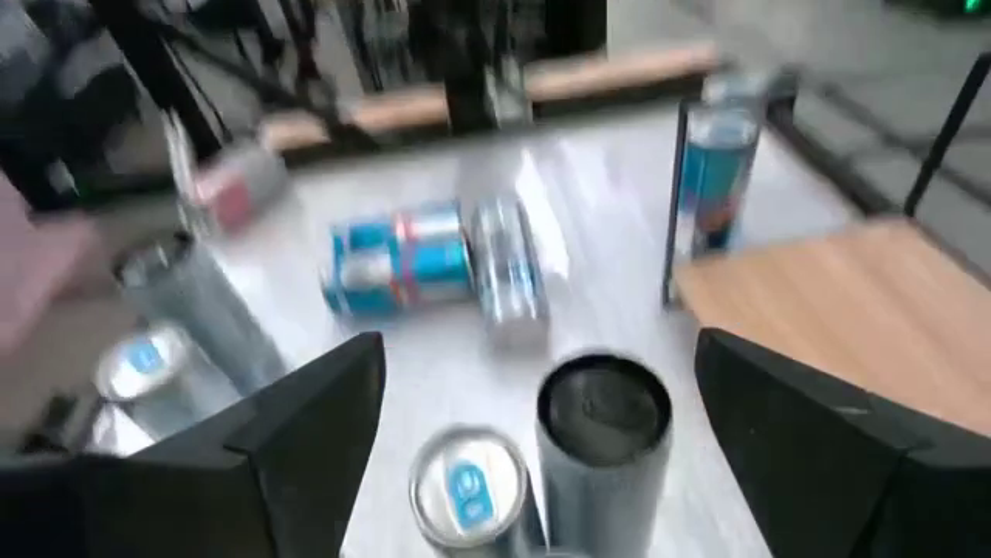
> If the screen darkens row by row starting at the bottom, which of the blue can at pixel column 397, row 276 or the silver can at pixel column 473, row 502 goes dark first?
The silver can.
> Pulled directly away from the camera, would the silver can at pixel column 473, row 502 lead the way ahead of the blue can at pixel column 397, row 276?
No.
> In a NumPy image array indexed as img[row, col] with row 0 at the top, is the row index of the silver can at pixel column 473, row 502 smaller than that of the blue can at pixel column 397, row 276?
No.
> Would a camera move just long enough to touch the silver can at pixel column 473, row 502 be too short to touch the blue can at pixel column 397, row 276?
Yes.
